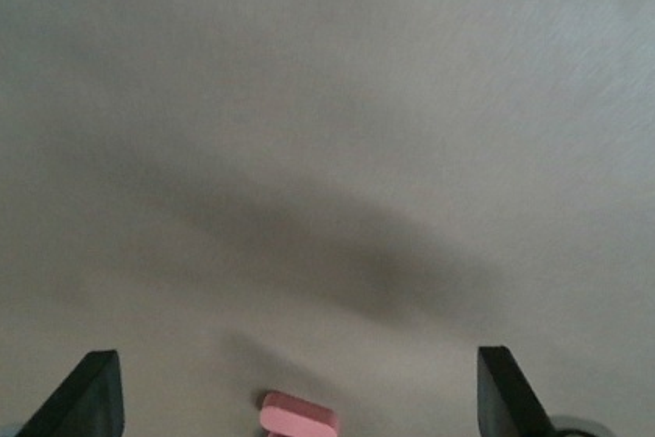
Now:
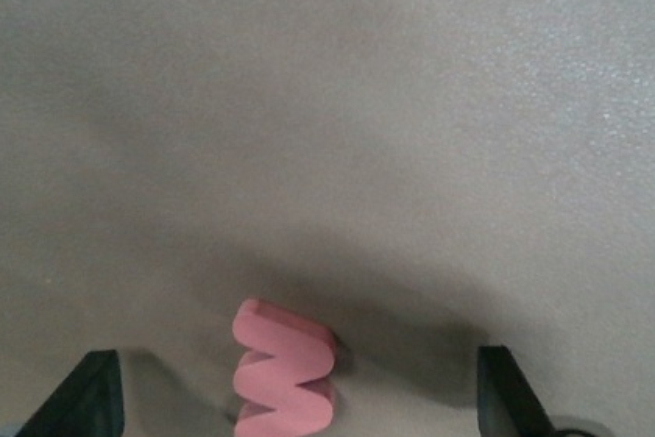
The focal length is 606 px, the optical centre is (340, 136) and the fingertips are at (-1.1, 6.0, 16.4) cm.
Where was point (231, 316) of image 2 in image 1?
[257, 407]
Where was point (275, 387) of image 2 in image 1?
out of view
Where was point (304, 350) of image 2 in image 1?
[315, 432]
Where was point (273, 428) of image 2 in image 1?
out of view
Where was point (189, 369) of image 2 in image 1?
out of view
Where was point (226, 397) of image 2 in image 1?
out of view
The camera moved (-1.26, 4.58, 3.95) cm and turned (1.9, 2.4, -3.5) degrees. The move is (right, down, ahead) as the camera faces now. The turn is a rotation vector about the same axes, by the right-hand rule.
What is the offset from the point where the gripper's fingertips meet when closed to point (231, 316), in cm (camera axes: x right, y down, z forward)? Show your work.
Same point in image 1: (257, 407)
Lens distortion: small
Without the rotation = (257, 407) rotated by (-1.9, -2.4, 3.5) degrees = (212, 427)
Disparity in y = 427 − 316 = 111 px
Pixels from centre = 427 − 136 = 291 px
Depth = (focal length × move down − pixels from centre × move ahead) / disparity = (606 × 4.58 − 291 × 3.95) / 111 = (2775.48 − 1149.45) / 111 = 1626.03 / 111 = 14.6 cm
Right of the camera = (x − centre x) × depth / focal length = (231 − 340) × 14.6 / 606 = -2.6 cm
Down from the camera = (y − centre y) × depth / focal length = (316 − 136) × 14.6 / 606 = 4.3 cm
Offset = (right, down, depth) − fingertips = (-2.6, 4.3, 14.6) − (-1.1, 6.0, 16.4) = (-1.5, -1.7, -1.8) cm
Between the fingers? no
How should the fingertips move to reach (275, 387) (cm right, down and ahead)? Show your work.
Same point in image 1: out of view, so can't triangulate
Depth ≈ 14.4 cm
Right of the camera = (x − centre x) × depth / focal length = (275 − 340) × 14.4 / 606 = -1.5 cm
Down from the camera = (y − centre y) × depth / focal length = (387 − 136) × 14.4 / 606 = 6.0 cm
Offset = (right, down, depth) − fingertips = (-1.5, 6.0, 14.4) − (-1.1, 6.0, 16.4) = (-0.4, 0.0, -2.0) cm
Between the fingers? yes
